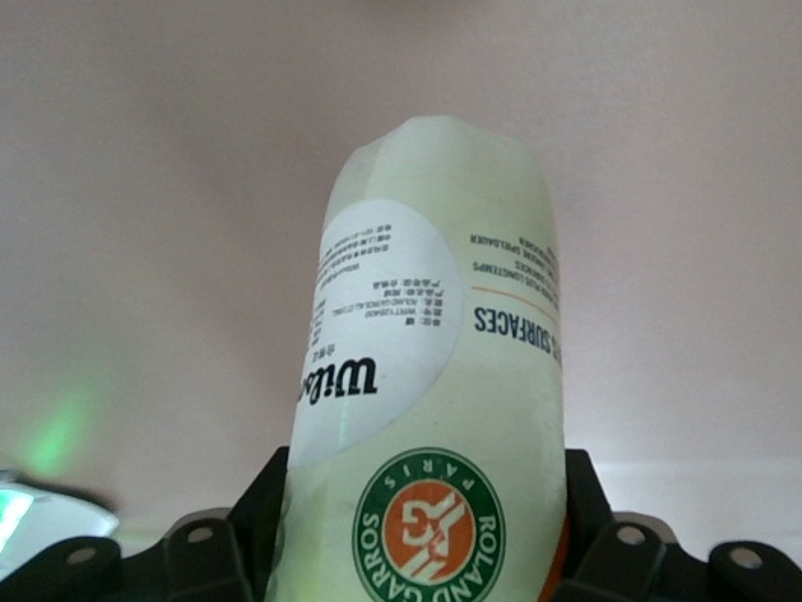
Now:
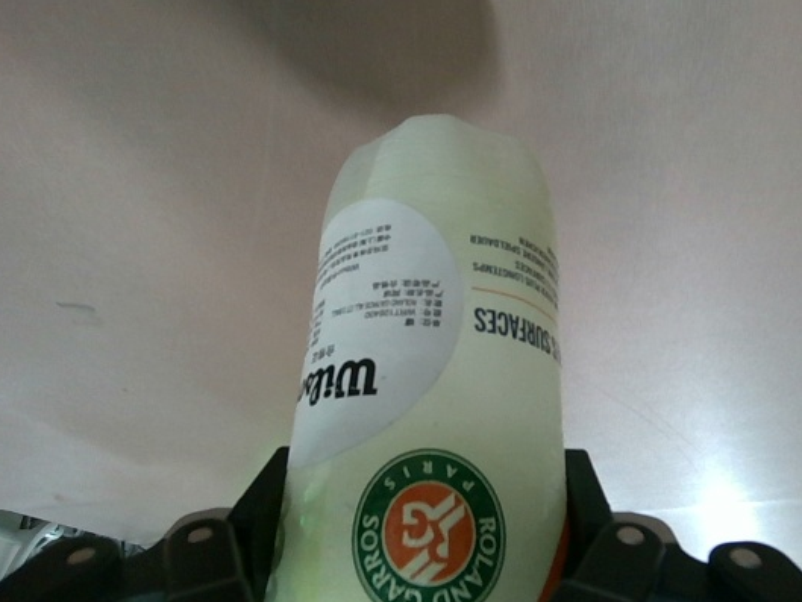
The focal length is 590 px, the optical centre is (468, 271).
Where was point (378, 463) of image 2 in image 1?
moved
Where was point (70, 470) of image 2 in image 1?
out of view
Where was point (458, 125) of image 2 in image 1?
moved
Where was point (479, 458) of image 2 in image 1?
moved
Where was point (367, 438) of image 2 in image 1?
moved
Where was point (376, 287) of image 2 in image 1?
moved
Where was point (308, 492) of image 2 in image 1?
moved
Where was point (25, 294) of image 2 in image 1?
out of view
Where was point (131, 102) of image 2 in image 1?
out of view
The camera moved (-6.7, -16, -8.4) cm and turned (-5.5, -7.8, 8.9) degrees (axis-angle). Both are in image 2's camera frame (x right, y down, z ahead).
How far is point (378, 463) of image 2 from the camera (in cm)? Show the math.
In image 1: it moved, so can't triangulate
Depth ≈ 11.2 cm
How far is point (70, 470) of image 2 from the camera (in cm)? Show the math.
In image 1: out of view, so can't triangulate
Depth ≈ 59.1 cm
